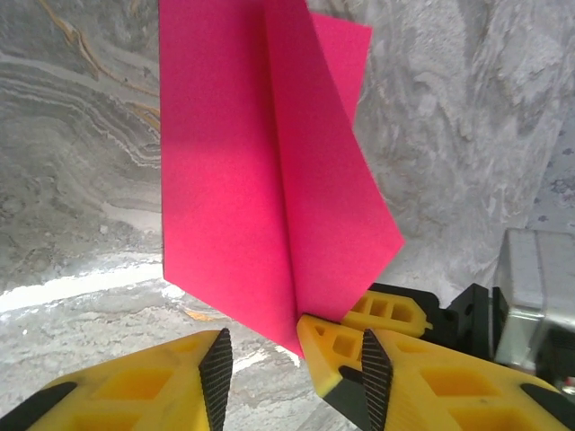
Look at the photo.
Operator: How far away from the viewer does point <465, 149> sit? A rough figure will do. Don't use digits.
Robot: thirty centimetres
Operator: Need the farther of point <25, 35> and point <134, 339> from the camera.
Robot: point <134, 339>
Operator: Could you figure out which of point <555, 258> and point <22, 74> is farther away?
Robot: point <555, 258>
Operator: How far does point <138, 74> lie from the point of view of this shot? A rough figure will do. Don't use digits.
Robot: ten centimetres
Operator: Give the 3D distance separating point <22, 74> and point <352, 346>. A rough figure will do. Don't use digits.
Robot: sixteen centimetres
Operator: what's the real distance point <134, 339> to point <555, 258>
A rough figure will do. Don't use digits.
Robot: sixteen centimetres
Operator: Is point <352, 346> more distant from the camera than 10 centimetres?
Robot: yep
